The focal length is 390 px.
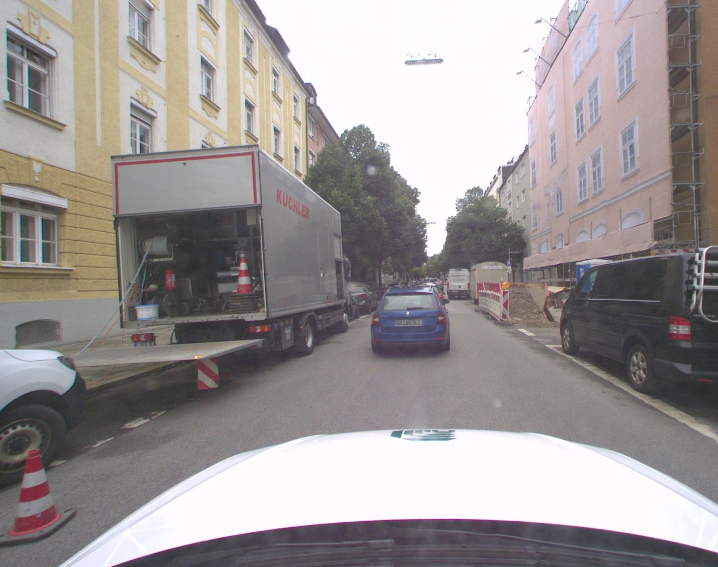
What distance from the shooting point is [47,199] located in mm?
11343

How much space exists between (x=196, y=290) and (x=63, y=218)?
6.24 meters

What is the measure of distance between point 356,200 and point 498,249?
20.4 metres

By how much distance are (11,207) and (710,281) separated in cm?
1409

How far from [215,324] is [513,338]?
24.0 ft

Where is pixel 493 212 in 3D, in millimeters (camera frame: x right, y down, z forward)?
(13749, -7105, 38406)

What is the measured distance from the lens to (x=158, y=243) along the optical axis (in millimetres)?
7604

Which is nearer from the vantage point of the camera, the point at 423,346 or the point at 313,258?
the point at 423,346

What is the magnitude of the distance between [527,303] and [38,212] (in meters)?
15.6

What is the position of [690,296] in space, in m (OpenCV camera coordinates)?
(3.92, 0.16, 4.13)

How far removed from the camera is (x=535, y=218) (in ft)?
98.1

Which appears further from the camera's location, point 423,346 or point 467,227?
point 467,227

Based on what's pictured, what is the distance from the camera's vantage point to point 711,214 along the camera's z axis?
11864mm

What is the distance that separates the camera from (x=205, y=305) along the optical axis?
8434 millimetres

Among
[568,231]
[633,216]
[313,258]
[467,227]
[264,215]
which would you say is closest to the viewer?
[264,215]

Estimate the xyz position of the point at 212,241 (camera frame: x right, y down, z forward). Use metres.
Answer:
(-3.13, -0.92, 9.24)

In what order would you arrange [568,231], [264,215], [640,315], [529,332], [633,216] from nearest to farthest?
1. [640,315]
2. [264,215]
3. [529,332]
4. [633,216]
5. [568,231]

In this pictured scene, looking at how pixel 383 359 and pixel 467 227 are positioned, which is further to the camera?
pixel 467 227

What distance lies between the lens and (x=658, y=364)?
447 cm

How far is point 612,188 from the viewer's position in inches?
643

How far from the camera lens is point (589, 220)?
750 inches

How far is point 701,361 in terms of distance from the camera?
4.20 meters

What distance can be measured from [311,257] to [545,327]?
8.33 m
